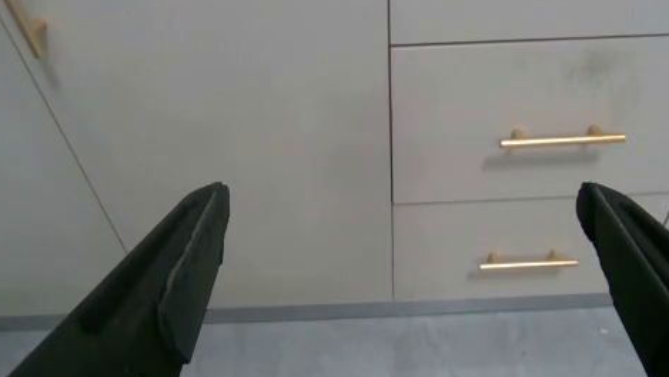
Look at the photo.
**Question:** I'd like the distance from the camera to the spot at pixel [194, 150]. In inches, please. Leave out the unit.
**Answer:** 24.2

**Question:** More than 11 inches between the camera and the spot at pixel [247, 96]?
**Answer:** yes

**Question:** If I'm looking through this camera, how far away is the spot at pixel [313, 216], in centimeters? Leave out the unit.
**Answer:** 68.6

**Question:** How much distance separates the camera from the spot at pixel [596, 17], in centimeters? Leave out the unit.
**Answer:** 47.2

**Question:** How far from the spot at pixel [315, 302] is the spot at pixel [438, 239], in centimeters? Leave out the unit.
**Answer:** 25.2

